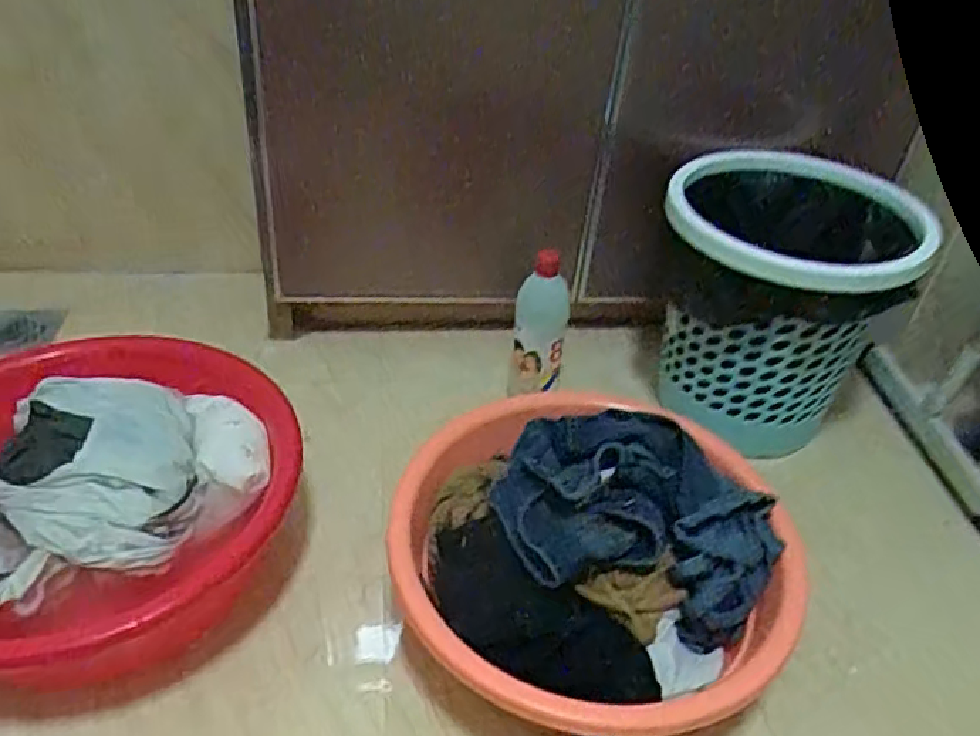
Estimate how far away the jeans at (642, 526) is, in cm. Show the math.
Edge pixels: (508, 459), (769, 580)
Real span ≈ 25.3 cm
Span in the image = √((769 - 508)² + (580 - 459)²) = 288 px
Focal length ≈ 790 px
Distance from the camera = focal length · real span / span in the image = 790 · 25.3 / 288 = 69.4 cm
